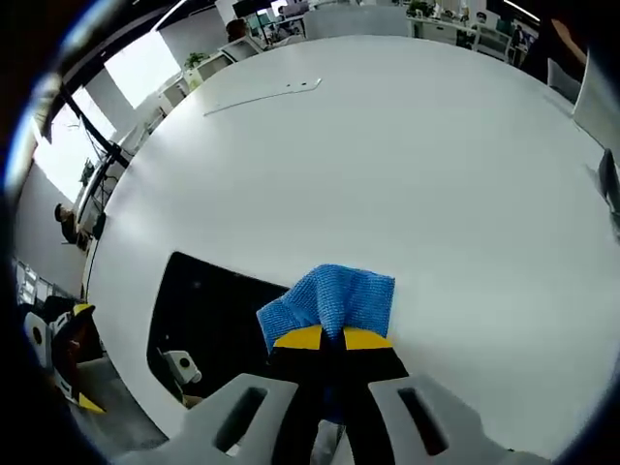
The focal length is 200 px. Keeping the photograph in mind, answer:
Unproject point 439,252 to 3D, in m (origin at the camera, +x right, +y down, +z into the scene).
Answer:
(0.093, 0.013, 0.141)

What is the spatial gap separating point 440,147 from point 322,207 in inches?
5.95

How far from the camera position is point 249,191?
210 mm

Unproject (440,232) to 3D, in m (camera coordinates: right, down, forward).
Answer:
(0.098, -0.003, 0.147)

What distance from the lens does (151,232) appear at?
0.231 meters

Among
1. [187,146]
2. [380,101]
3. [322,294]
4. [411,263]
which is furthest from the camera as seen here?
[187,146]

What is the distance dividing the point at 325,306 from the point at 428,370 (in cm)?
9.4

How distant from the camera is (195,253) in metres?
0.190

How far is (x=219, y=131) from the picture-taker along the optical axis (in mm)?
301

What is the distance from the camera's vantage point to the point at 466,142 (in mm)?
181

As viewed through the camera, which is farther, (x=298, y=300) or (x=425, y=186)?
(x=425, y=186)

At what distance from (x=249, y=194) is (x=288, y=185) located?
4.5 cm

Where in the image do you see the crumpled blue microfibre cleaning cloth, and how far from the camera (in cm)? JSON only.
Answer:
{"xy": [331, 300], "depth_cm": 10.7}

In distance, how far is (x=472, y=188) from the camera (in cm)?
15.6

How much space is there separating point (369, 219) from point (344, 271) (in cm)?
6.5

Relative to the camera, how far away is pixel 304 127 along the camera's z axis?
241 mm

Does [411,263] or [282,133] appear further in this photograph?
[282,133]

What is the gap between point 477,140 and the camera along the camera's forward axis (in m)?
0.180
